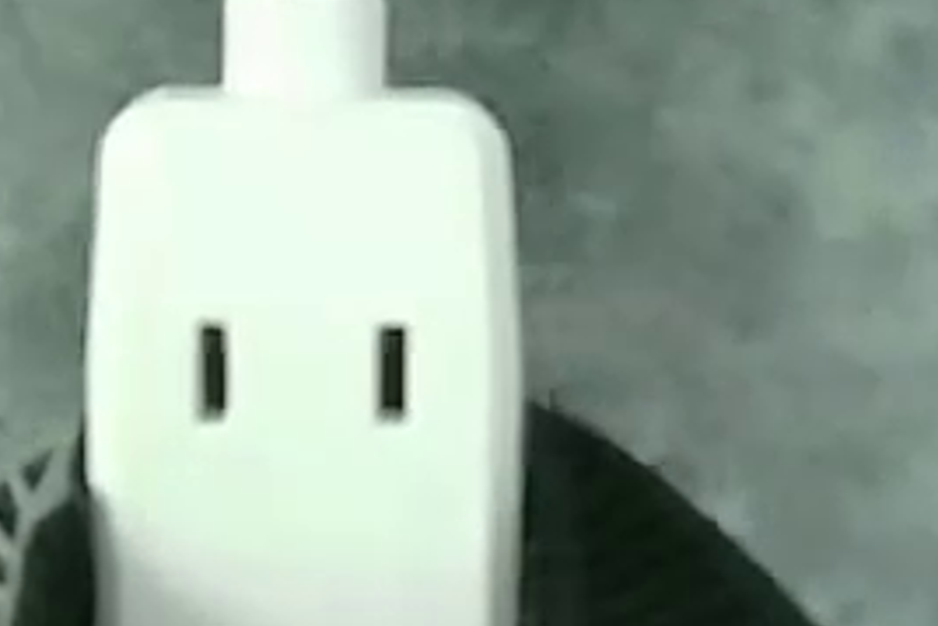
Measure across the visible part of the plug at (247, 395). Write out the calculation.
True size ~ 2.9 cm
Opposite edges: (89, 395), (519, 395)
Apparent size = 519 - 89 = 430 px
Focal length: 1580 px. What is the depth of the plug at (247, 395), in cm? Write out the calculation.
Distance = focal length * true size / apparent size = 1580 * 2.9 / 430 = 10.7 cm
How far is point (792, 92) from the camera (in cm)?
14.7
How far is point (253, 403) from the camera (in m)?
0.107
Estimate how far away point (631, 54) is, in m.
0.144
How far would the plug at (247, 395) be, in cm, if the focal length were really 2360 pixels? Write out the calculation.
Distance = focal length * true size / apparent size = 2360 * 2.9 / 430 = 15.9 cm
